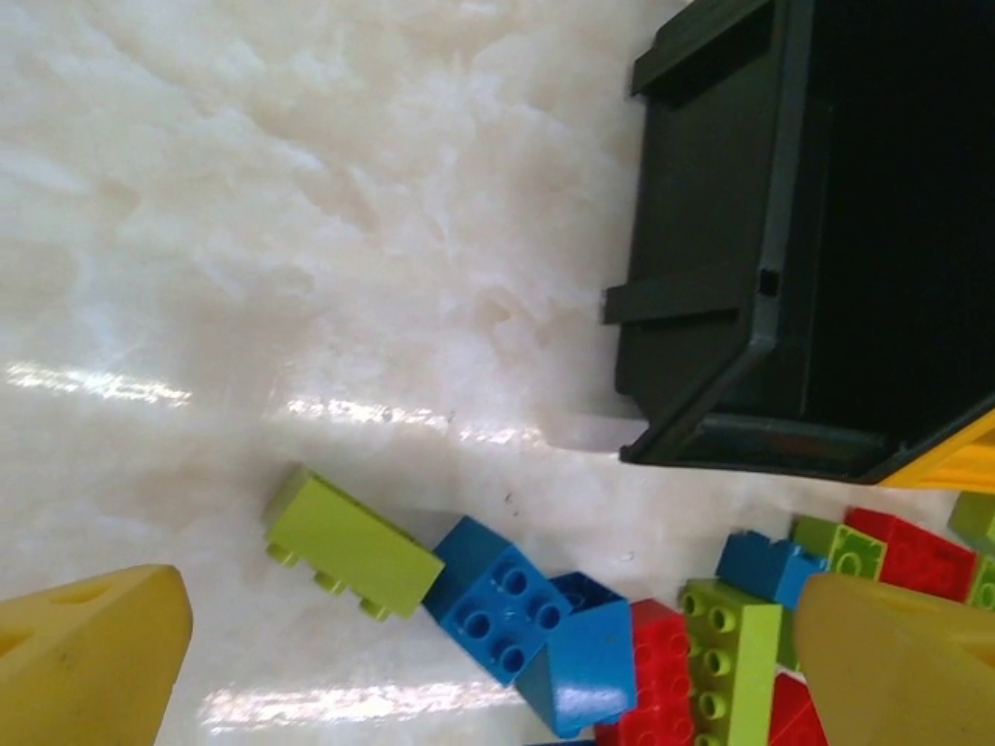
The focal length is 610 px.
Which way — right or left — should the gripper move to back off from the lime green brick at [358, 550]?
Right.
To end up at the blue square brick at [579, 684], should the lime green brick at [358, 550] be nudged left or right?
Right.
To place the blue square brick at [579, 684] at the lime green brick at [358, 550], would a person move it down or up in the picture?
Up.
